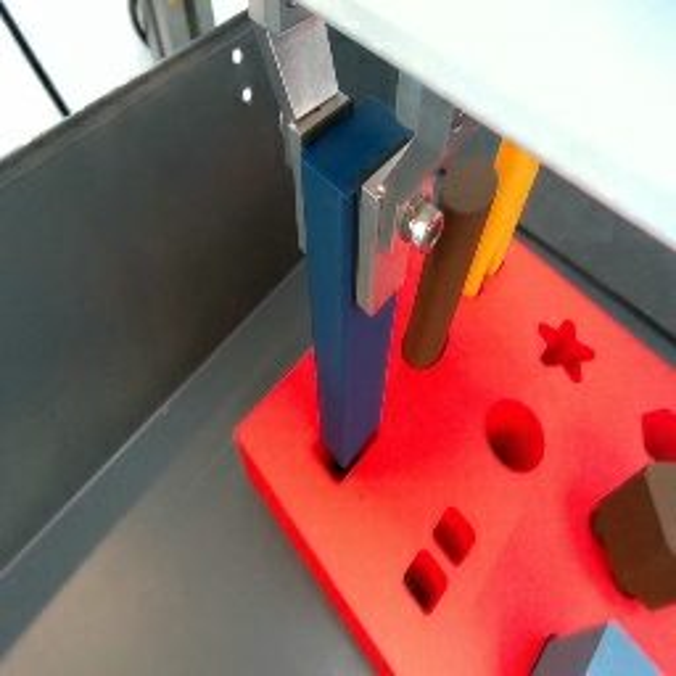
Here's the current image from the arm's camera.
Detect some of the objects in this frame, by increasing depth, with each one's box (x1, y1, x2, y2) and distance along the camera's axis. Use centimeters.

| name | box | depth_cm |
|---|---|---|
| brown cylinder peg | [401, 158, 499, 370] | 18.6 |
| brown hexagonal block | [592, 462, 676, 610] | 19.2 |
| yellow peg | [462, 140, 539, 296] | 22.6 |
| red shape sorting board | [238, 243, 676, 676] | 23.9 |

